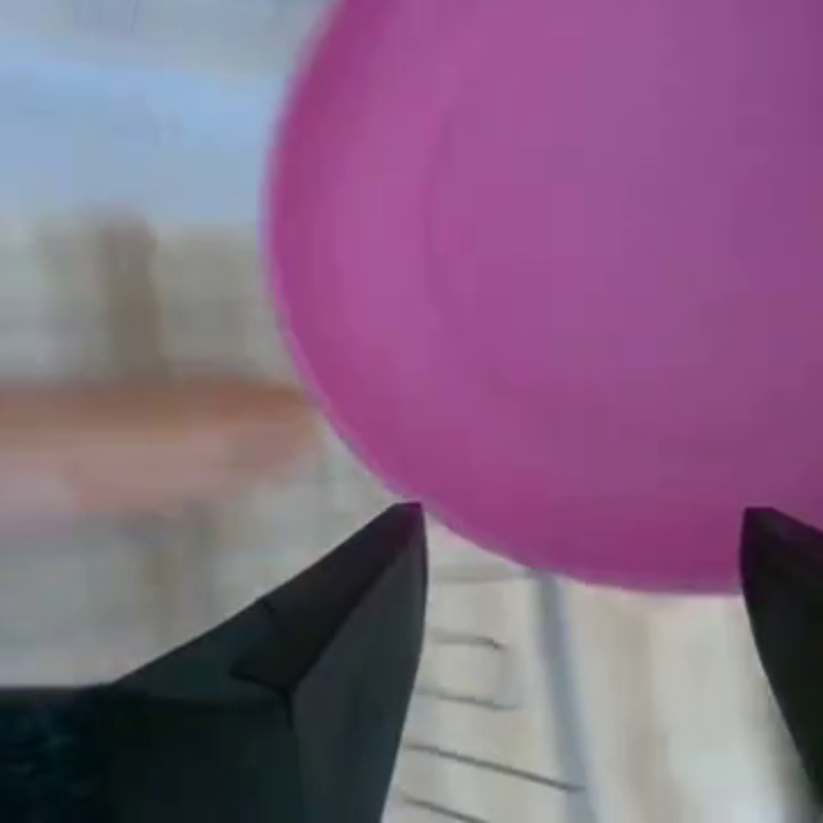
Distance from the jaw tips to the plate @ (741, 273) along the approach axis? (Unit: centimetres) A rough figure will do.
10 cm.
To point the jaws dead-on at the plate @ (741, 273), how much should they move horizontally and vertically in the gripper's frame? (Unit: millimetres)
Right 46 mm; up 23 mm.
